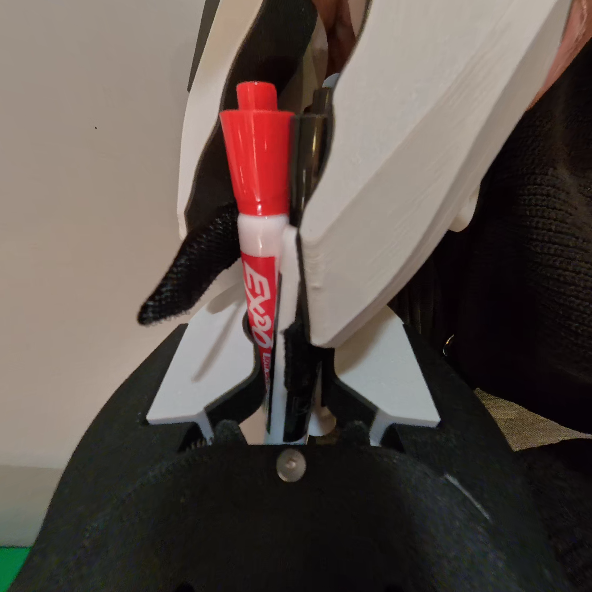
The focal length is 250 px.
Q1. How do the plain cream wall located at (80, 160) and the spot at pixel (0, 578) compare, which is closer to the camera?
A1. the plain cream wall located at (80, 160)

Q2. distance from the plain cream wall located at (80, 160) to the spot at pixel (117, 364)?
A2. 129 millimetres

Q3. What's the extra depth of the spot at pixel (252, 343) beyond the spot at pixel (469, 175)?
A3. 47 millimetres

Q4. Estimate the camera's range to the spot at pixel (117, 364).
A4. 175 millimetres

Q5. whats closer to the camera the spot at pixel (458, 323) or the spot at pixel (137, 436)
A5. the spot at pixel (137, 436)

